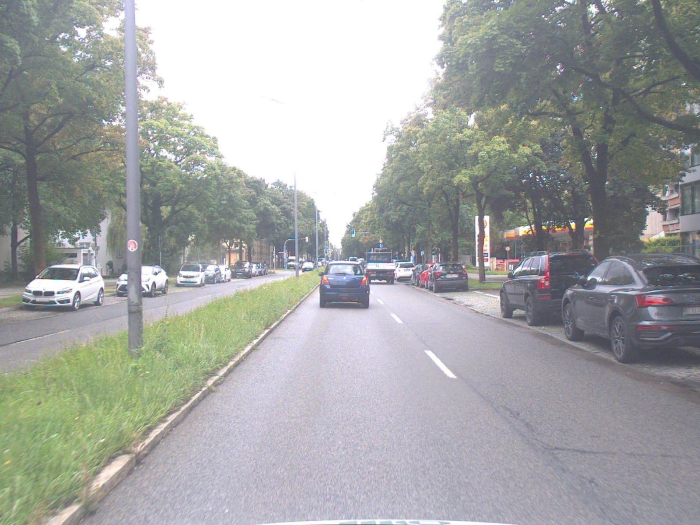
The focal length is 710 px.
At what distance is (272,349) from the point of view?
12407 mm

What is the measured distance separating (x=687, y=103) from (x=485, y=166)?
1434 centimetres

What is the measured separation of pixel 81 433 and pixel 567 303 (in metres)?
11.6

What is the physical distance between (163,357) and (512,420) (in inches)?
148

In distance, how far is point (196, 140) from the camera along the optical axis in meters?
48.3

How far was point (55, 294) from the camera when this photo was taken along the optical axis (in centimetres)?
2482

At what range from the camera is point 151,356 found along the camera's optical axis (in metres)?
8.11

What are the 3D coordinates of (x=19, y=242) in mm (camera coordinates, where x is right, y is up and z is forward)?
(-23589, 1341, 50606)

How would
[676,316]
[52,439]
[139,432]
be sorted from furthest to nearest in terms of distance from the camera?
[676,316] → [139,432] → [52,439]

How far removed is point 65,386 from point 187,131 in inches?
1762

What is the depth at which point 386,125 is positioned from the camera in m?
49.0

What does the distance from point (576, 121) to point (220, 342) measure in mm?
14831

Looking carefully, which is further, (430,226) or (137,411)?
(430,226)

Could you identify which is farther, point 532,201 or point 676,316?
point 532,201

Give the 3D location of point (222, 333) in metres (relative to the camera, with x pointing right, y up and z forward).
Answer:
(-1.91, -1.02, 10.65)

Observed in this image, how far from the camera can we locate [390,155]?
48.3 m

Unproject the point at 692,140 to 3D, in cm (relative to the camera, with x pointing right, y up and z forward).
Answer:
(728, 248, 1491)

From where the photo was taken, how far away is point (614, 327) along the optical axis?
11916 mm

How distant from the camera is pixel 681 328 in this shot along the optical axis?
10.7 metres

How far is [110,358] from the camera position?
7.97 meters

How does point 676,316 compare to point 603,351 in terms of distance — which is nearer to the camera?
point 676,316

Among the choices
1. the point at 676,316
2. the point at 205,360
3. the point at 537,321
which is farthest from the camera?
the point at 537,321

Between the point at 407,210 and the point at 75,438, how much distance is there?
2494 inches
